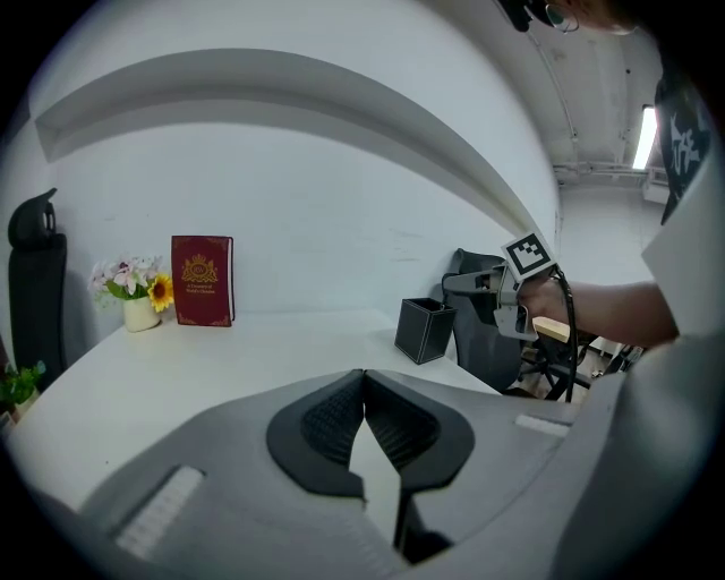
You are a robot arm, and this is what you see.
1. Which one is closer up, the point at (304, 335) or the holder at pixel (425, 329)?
The holder at pixel (425, 329).
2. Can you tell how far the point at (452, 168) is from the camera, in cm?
Roughly 68.4 cm.
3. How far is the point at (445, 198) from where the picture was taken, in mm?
Roughly 702 mm.
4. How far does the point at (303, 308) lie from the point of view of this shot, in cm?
Roughly 53.5 cm.
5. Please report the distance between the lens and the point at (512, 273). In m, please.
Roughly 0.212 m.
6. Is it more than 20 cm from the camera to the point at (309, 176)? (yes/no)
Yes.
